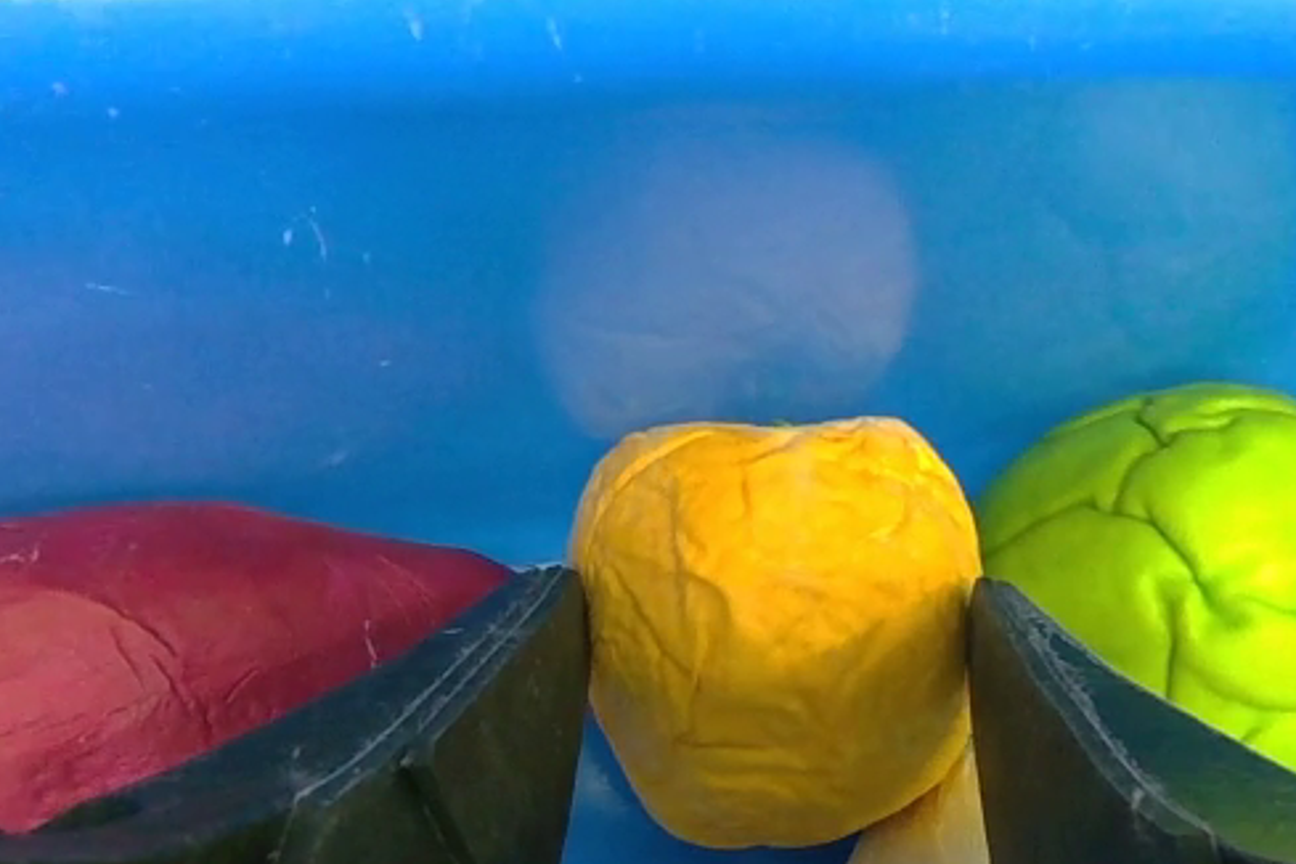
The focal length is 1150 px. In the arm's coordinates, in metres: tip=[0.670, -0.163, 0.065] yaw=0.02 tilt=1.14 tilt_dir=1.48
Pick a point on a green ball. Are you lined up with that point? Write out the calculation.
Green ball: pixel (1228, 571)
Spot straight below the gripper: (774, 599)
Offset right in the image ≈ 0.056 m
Offset up in the image ≈ 0.004 m
Image right, in the arm's axes = (cos(yaw), sin(yaw)) = (cos(0.02), sin(0.02)) = (1.000, 0.020)
Image up, in the arm's axes = (-sin(yaw), cos(yaw)) = (-0.020, 1.000)
Move = offset right · image right + offset up · image up = 0.056 · (1.000, 0.020) + 0.004 · (-0.020, 1.000) = (0.056, 0.005) m
Target = tip + move = (0.670, -0.163) + (0.056, 0.005) = (0.726, -0.158) m
Distance to move = √(0.056² + 0.005²) = 0.056 m
Lined up (within 0.02 m)? 0.056 ≥ 0.02, so no
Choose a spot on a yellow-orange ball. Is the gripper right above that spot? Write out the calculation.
Yellow-orange ball: pixel (777, 626)
Spot straight below the gripper: (774, 599)
Offset right in the image ≈ -0.003 m
Offset up in the image ≈ -0.005 m
Image right, in the arm's axes = (cos(yaw), sin(yaw)) = (cos(0.02), sin(0.02)) = (1.000, 0.020)
Image up, in the arm's axes = (-sin(yaw), cos(yaw)) = (-0.020, 1.000)
Move = offset right · image right + offset up · image up = -0.003 · (1.000, 0.020) + (-0.005) · (-0.020, 1.000) = (-0.003, -0.005) m
Target = tip + move = (0.670, -0.163) + (-0.003, -0.005) = (0.667, -0.168) m
Distance to move = √((-0.003)² + (-0.005)²) = 0.006 m
Lined up (within 0.02 m)? 0.006 < 0.02, so yes
